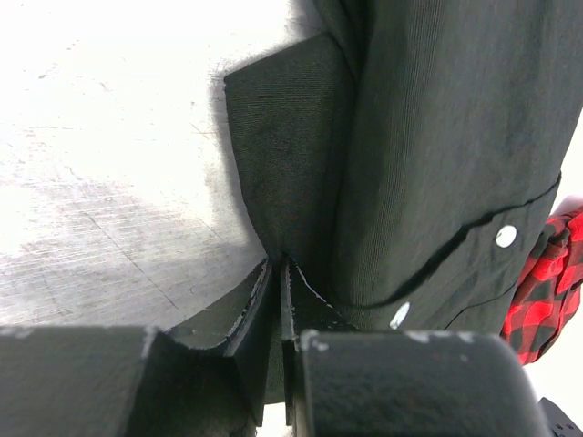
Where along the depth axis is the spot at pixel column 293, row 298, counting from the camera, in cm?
9.7 centimetres.

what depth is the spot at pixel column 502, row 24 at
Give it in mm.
127 millimetres.

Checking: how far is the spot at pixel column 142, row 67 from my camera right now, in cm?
9.4 centimetres.

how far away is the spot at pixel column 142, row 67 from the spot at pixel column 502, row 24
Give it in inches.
4.9 inches.

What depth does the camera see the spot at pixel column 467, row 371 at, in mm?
31 millimetres.

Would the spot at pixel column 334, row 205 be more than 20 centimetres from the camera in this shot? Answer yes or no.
No.

